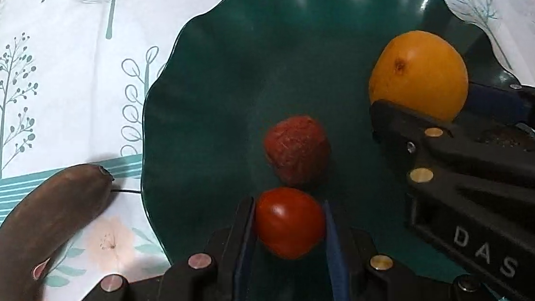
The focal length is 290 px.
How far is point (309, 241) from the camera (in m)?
0.11
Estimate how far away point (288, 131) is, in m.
0.12
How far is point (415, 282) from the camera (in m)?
0.07
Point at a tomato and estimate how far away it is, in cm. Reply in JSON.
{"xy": [289, 222], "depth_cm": 10.6}
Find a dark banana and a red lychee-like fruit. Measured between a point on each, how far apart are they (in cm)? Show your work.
Dark banana: at (44, 239), depth ≈ 10.3 cm
Red lychee-like fruit: at (296, 150), depth ≈ 12.3 cm
Difference across the image ≈ 13.5 cm
Depth difference = 12.3 - 10.3 = 2.0 cm
Straight-line distance = sqrt(difference across the image^2 + depth difference^2) = sqrt(13.5^2 + 2.0^2) = 13.6 cm
